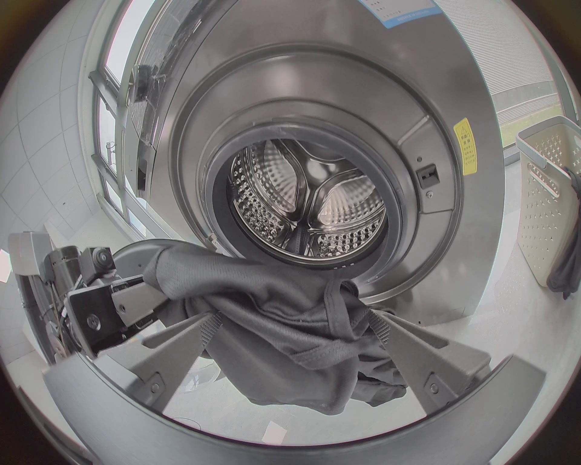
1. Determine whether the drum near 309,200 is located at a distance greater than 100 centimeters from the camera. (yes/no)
no
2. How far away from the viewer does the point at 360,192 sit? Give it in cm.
45.9 centimeters
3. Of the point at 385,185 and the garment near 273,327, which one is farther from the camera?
the point at 385,185
